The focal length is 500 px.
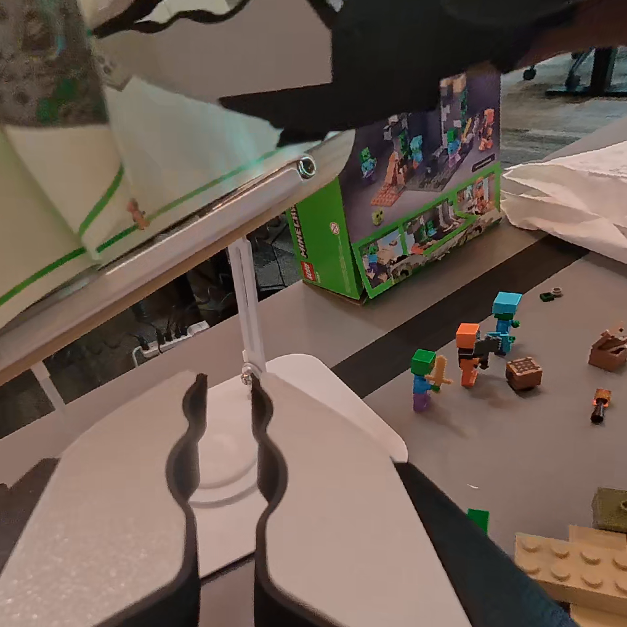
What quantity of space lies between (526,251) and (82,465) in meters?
0.50

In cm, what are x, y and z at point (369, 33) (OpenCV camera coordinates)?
(1.3, -7.7, 16.8)

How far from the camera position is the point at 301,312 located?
0.50 meters

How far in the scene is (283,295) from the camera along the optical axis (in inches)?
21.06

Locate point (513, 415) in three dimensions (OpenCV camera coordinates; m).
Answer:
(0.127, 0.071, 0.341)

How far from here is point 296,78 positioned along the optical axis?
180mm

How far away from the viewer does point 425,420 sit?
1.144 feet

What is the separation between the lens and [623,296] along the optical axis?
433 mm

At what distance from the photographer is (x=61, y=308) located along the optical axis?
0.20 meters

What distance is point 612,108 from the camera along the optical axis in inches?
117.28

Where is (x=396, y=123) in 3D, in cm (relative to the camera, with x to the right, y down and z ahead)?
(6.0, -14.4, 45.8)

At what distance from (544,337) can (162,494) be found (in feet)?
1.25

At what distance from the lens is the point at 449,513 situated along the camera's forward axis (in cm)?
8.3

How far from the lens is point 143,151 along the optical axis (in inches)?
9.29
